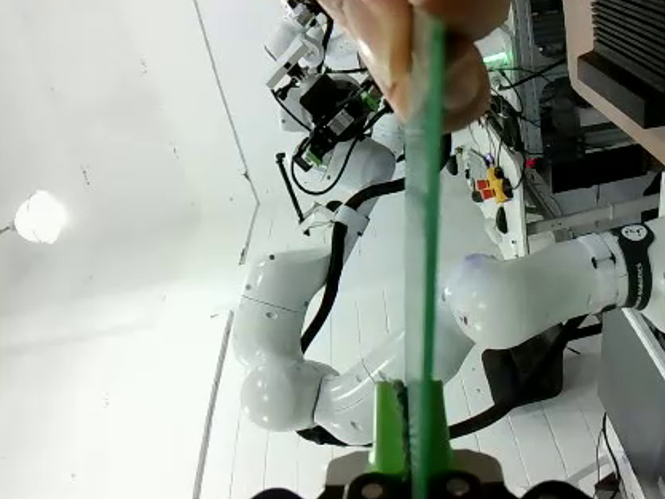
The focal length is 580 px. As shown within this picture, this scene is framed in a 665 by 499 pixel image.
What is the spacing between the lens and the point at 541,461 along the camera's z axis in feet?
8.200

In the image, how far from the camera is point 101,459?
2.989 metres

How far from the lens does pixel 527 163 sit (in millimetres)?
1805

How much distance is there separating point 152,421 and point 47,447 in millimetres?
745

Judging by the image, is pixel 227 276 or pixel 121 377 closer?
pixel 121 377

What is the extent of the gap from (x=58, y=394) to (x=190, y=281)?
1.318m

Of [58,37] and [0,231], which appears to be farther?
[0,231]

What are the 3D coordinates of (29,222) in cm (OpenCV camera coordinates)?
(-168.9, -15.1, 290.4)

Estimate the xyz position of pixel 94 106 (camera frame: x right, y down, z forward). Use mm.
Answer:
(-1987, -1178, 4415)

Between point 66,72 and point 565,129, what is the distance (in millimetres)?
3964

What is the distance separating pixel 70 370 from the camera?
12.098ft

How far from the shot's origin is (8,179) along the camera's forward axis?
15.376 ft

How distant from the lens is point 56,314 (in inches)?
168.53

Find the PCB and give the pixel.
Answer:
(421, 262)

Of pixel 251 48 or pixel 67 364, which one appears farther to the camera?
pixel 251 48

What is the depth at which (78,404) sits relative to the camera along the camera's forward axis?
3401 mm

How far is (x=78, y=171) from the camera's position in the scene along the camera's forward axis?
4.703 meters

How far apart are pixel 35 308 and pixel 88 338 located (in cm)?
86.8
